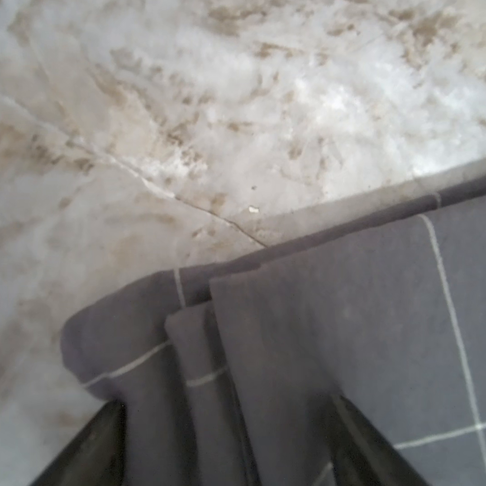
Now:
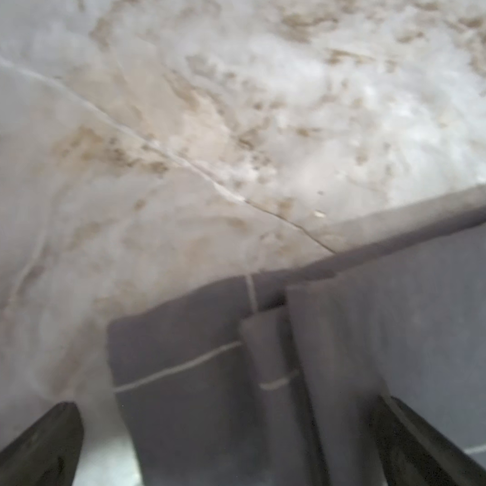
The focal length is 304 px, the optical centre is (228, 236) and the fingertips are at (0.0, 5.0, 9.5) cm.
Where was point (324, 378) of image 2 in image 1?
[249, 372]
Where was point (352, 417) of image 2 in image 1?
[281, 412]
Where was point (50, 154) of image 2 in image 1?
out of view
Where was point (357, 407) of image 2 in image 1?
[287, 402]
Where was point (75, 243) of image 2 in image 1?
out of view
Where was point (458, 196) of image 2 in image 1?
[395, 189]
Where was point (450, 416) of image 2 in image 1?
[384, 411]
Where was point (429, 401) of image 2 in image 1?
[363, 395]
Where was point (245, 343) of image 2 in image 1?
[172, 339]
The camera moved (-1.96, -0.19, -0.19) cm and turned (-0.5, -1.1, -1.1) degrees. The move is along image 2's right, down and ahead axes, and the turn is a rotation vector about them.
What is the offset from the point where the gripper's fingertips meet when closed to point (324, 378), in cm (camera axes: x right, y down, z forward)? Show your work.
Same point in image 1: (249, 372)
Lens distortion: small
Corrected for the turn = (249, 372) rotated by (0.5, 1.1, 1.1) degrees = (252, 369)
Shift in x = 252 - 324 = -72 px
Pixels from centre = 252 - 228 = 24 px
Depth = (focal length * move right - pixels from centre * move ahead) / shift = (304 * (-1.96) - 24 * (-0.19)) / (-72) = (-595.84 - (-4.56)) / (-72) = -591.28 / (-72) = 8.2 cm
Right of the camera ≈ 2.6 cm
Down from the camera ≈ 3.6 cm
From the fingertips = (right, down, depth) - fingertips = (2.6, 3.6, 8.2) - (0.0, 5.0, 9.5) = (2.6, -1.4, -1.3) cm
Between the fingers? no
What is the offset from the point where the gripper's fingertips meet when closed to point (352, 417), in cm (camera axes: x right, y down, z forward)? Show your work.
Same point in image 1: (281, 412)
Lens distortion: small
Corrected for the turn = (281, 412) rotated by (0.5, 1.1, 1.1) degrees = (283, 410)
Shift in x = 283 - 352 = -69 px
Pixels from centre = 283 - 228 = 55 px
Depth = (focal length * move right - pixels from centre * move ahead) / shift = (304 * (-1.96) - 55 * (-0.19)) / (-69) = (-595.84 - (-10.45)) / (-69) = -585.39 / (-69) = 8.5 cm
Right of the camera ≈ 3.5 cm
Down from the camera ≈ 4.7 cm
From the fingertips = (right, down, depth) - fingertips = (3.5, 4.7, 8.5) - (0.0, 5.0, 9.5) = (3.5, -0.3, -1.0) cm
Between the fingers? maybe
